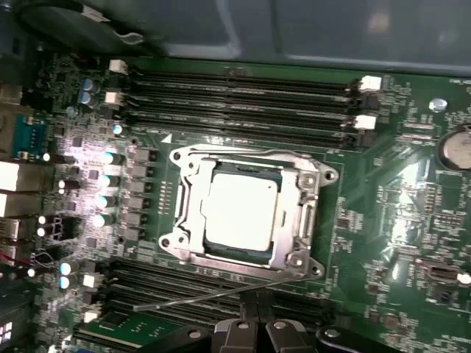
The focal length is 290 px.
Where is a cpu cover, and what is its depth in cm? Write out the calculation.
Location: (303, 220)
Endpoints: (176, 201), (314, 219)
Apparent size = sqrt((314 - 176)^2 + (219 - 201)^2) = 139 px
Physical size ≈ 8.3 cm
Depth = focal length * physical size / apparent size = 290 * 8.3 / 139 = 17.3 cm
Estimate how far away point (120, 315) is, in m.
0.184
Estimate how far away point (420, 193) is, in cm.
16.0
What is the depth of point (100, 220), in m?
0.187
